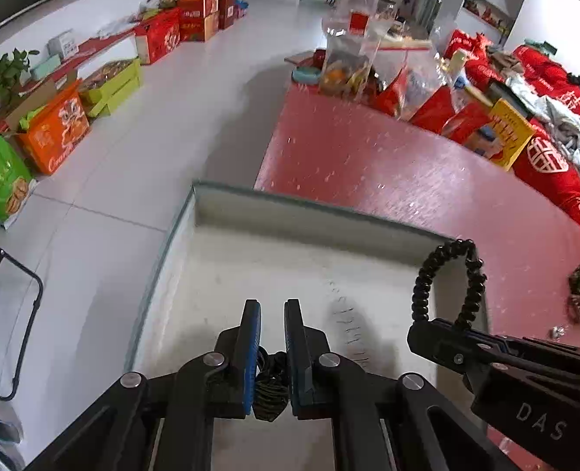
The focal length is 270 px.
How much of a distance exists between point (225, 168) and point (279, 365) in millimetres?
934

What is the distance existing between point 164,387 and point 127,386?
0.013 metres

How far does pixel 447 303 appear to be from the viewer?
0.175 meters

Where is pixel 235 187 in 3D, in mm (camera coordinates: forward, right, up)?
(158, -33, 29)

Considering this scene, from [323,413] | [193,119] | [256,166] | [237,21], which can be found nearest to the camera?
[323,413]

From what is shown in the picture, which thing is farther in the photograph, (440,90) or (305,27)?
(305,27)

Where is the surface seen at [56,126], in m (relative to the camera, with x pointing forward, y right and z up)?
(0.739, -0.967, 0.467)

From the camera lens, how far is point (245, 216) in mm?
171

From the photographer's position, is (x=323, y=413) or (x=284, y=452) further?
(x=284, y=452)

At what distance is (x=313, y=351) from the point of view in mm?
88

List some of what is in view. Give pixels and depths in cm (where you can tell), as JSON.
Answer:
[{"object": "white tray", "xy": [305, 220], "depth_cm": 17.0}, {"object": "dark band", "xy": [269, 394]}]

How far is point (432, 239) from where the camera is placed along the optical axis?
17.3 centimetres

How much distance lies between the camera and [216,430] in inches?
4.42

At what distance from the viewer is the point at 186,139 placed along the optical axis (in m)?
1.010

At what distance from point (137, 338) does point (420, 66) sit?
889 mm

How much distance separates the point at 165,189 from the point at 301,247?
83.1 cm

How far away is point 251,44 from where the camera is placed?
1704 millimetres

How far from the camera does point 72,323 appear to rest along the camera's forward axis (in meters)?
0.565
